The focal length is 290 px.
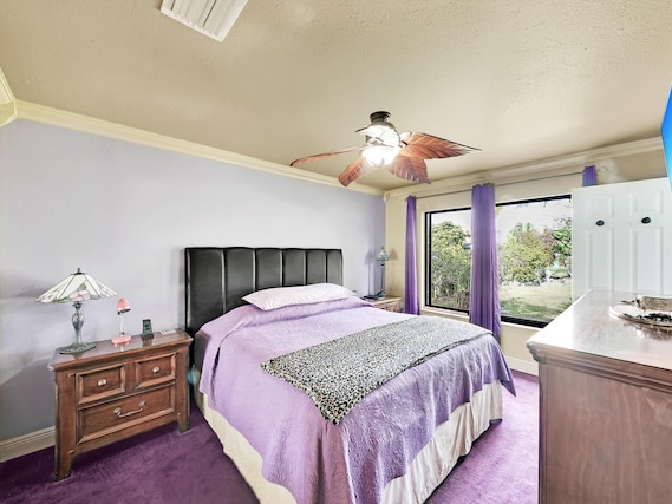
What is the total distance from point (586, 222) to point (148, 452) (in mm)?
4087

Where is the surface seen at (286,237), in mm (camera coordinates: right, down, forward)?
(-594, -172, 3514)

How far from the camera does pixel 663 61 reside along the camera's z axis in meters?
1.53

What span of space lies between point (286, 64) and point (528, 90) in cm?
150

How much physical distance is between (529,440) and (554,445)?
1.79 metres

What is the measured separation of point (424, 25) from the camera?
133 cm

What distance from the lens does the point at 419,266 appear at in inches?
173

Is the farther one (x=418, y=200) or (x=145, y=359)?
(x=418, y=200)

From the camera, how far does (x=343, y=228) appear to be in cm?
417

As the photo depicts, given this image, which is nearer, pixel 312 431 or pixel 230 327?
pixel 312 431

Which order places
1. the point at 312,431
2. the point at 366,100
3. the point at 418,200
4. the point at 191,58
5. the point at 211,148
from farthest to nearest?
the point at 418,200, the point at 211,148, the point at 366,100, the point at 191,58, the point at 312,431

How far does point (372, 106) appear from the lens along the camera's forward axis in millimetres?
2053

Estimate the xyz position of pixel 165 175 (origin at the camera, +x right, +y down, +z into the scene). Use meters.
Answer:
(-1.54, -0.70, 2.67)

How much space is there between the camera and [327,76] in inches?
67.4

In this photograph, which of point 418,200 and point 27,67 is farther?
point 418,200

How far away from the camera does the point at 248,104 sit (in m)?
2.05

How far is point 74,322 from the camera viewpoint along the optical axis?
2039mm

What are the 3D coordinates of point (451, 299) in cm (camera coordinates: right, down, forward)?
(167, 68, 419)

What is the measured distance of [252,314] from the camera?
2.52m

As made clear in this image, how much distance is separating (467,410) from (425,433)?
0.61 m

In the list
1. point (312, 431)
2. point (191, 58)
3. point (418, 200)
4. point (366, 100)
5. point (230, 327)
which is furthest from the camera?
point (418, 200)

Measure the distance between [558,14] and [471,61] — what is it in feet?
1.27

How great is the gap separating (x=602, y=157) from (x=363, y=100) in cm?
256
